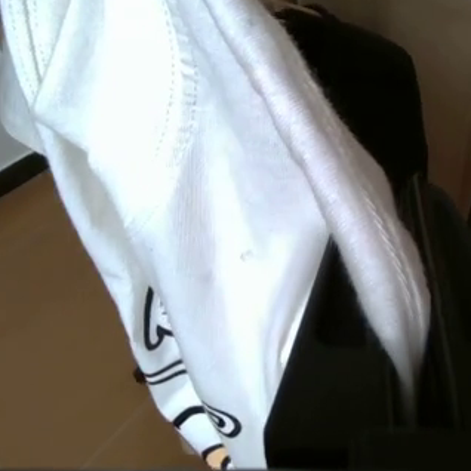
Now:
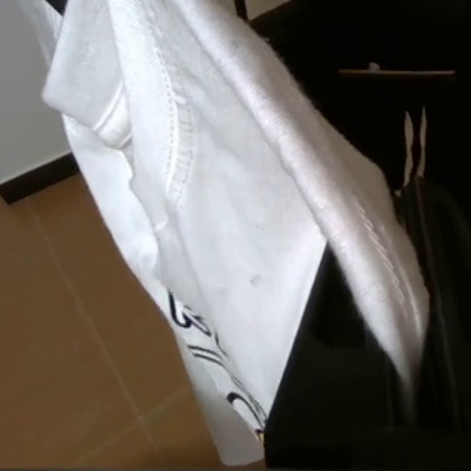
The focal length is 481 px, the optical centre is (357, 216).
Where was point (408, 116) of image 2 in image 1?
hidden
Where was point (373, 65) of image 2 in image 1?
hidden
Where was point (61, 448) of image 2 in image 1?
out of view
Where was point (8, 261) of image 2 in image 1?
out of view
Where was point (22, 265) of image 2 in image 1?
out of view
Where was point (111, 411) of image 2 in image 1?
out of view
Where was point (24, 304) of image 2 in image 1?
out of view
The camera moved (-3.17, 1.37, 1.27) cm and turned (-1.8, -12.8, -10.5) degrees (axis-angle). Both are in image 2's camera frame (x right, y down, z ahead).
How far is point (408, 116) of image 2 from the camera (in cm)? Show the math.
Same point in image 1: hidden, so can't triangulate
Estimated depth ≈ 67.5 cm
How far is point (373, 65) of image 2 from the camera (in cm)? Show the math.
Same point in image 1: hidden, so can't triangulate
Estimated depth ≈ 65.9 cm
